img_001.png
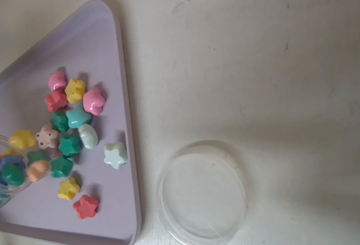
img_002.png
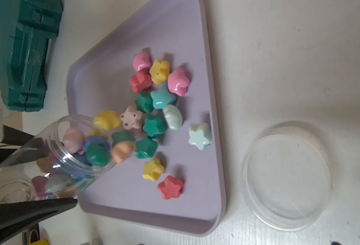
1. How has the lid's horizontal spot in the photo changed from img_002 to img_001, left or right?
left
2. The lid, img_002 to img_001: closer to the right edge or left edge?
left edge
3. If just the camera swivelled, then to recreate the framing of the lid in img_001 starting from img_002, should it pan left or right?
right
